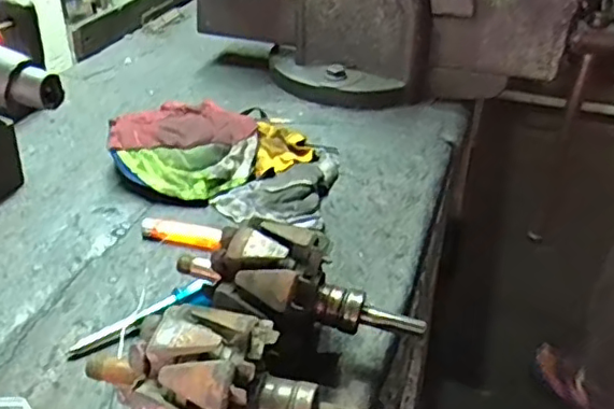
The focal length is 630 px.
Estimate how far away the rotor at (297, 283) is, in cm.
48.7
